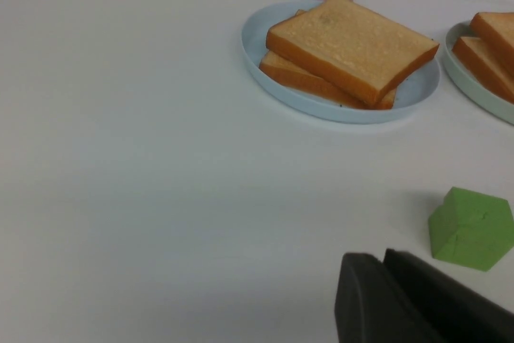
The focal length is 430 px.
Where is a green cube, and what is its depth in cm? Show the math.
Pixel: (469, 229)
Edges: (462, 265), (481, 193)
Apparent size = sqrt((481 - 462)^2 + (265 - 193)^2) = 74 px
Physical size ≈ 4.6 cm
Distance from the camera = focal length * physical size / apparent size = 430 * 4.6 / 74 = 26.7 cm
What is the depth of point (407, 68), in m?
0.366
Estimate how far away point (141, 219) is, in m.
0.268
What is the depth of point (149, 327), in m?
0.221
